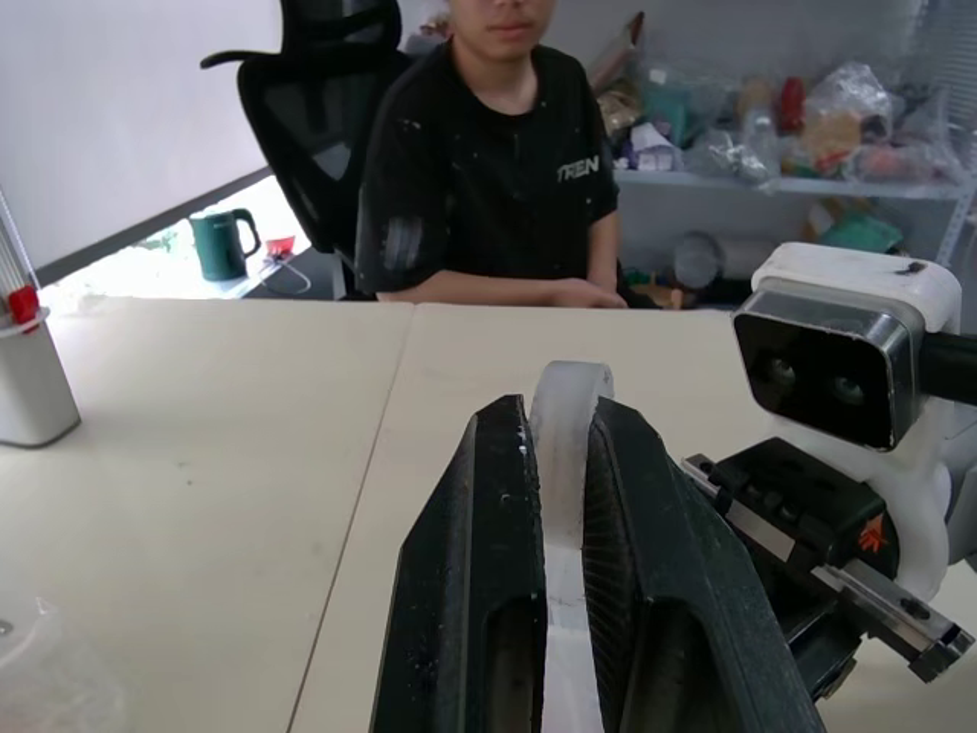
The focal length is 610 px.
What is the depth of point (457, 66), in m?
0.843
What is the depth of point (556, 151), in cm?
89.0
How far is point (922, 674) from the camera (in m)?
0.137
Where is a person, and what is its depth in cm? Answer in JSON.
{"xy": [496, 170], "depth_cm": 86.7}
